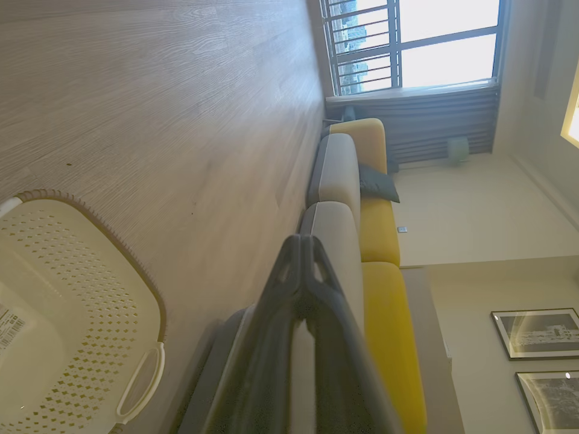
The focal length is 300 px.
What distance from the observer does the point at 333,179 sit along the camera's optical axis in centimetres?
223.8

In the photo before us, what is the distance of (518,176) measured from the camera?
354.9 cm

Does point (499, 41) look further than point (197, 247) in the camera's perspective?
Yes

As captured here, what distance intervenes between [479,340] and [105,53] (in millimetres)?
3066

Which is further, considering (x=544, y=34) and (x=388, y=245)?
(x=544, y=34)

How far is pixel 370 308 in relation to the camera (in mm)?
1982

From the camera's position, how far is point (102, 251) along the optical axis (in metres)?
0.427

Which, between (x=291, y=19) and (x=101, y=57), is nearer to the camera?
(x=101, y=57)

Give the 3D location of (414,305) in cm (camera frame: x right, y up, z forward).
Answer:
(103.8, -74.2, 239.3)

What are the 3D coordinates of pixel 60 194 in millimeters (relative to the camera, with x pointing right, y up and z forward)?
(-274, 27, 363)

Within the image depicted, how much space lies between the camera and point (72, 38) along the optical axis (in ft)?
1.776

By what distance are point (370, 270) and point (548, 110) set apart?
3154 millimetres

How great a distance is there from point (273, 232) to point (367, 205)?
63.26 inches

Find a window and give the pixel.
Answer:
[445,36]

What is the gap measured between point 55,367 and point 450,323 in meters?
2.949

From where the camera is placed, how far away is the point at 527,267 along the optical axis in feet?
8.589

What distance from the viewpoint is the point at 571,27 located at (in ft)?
8.866

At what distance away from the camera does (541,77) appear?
325.2 cm
